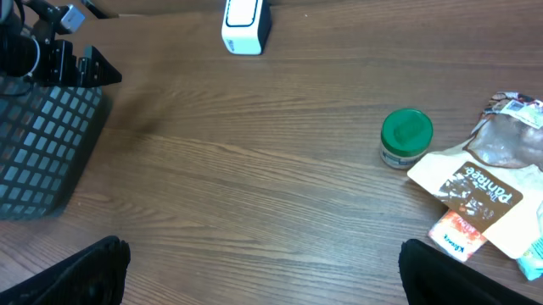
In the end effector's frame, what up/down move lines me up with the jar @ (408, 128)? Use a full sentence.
The up/down offset of the jar @ (408, 128) from the tool axis, in the gripper frame, is 2.2 in down.
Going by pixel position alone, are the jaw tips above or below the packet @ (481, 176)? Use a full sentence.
The jaw tips appear below the packet @ (481, 176) in the camera image.
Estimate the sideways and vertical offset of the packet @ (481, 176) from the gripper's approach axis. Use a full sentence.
Aligning the claw with the packet @ (481, 176) in the gripper's own frame takes 10.6 in right and 4.0 in down.
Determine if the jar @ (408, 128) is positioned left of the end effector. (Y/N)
N.
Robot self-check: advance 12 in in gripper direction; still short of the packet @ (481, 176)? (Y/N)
N.
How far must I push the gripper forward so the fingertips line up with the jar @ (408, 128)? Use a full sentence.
The jar @ (408, 128) lies ahead of the gripper tips, along the gripper axis, by 11.2 in.
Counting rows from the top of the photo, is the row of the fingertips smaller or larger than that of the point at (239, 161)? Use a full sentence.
The row number is larger for the fingertips.
